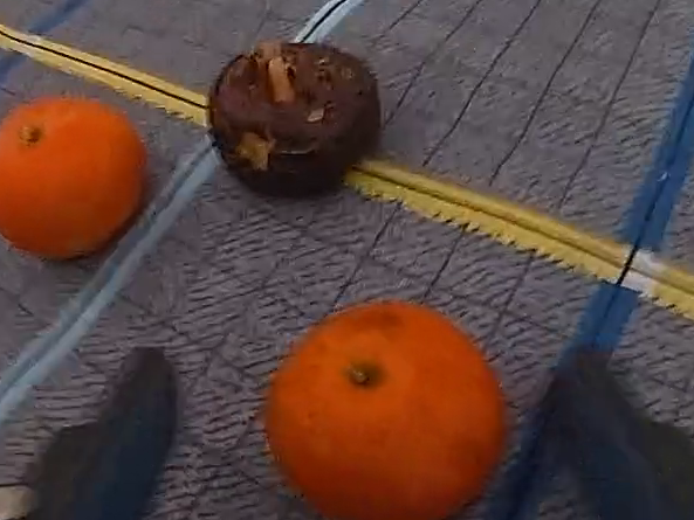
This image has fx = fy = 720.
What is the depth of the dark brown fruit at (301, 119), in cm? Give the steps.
True size ≈ 3.8 cm
Edges: (210, 119), (380, 119)
Size in the image = 380 − 210 = 170 px
Depth = focal length × true size / size in the image = 720 × 3.8 / 170 = 16.1 cm
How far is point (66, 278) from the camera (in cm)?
16.0
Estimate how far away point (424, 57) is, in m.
0.185
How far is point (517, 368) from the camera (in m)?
0.127
